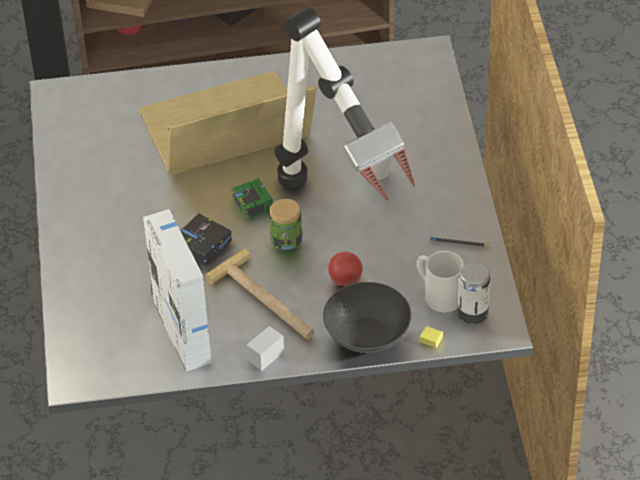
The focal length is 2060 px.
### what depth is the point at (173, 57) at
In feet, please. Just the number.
18.8

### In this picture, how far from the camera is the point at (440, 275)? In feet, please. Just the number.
14.7

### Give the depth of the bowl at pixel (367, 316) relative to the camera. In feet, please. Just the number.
14.6

